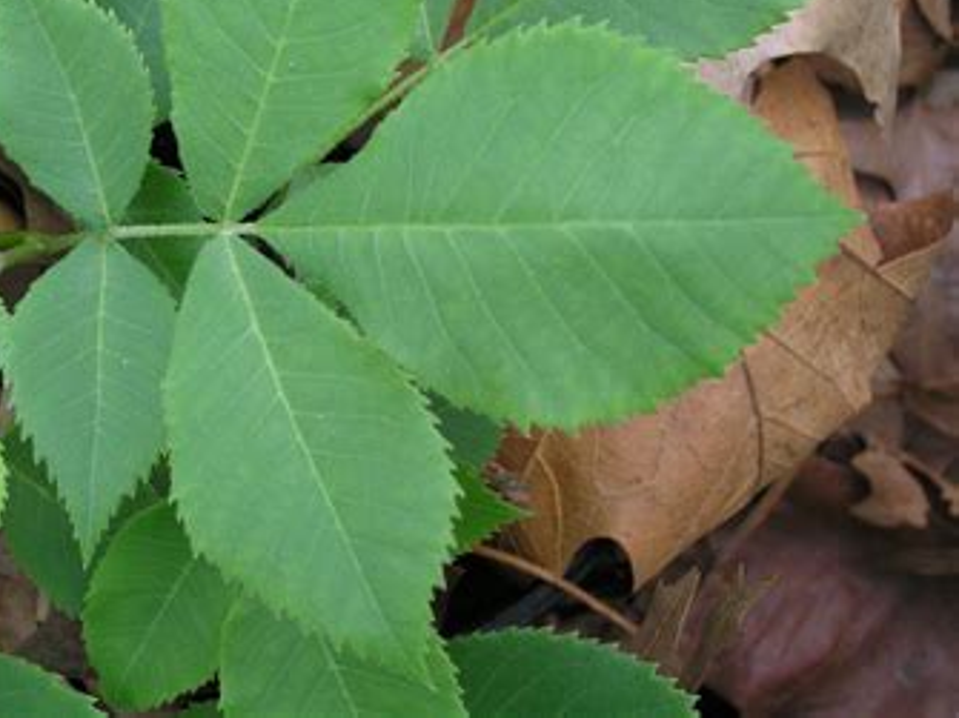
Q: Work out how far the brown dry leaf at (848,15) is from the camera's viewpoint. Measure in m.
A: That's 0.562 m.
